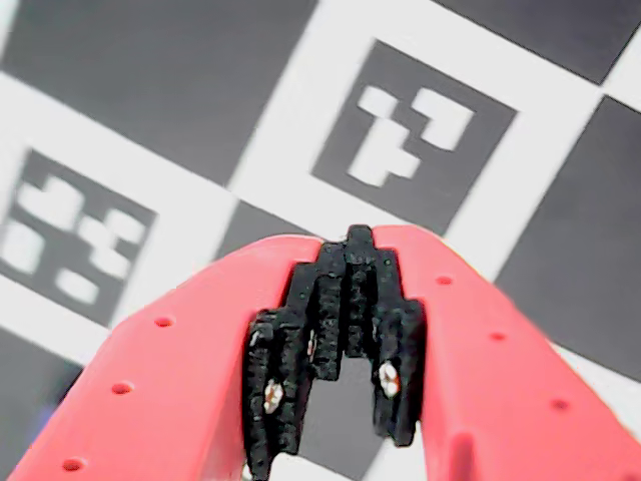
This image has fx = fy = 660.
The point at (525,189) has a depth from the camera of 20.6 cm.
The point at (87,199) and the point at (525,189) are 14.6 cm apart.
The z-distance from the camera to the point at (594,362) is 22.1 cm.
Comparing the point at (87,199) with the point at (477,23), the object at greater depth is the point at (87,199).
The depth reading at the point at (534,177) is 20.4 cm.
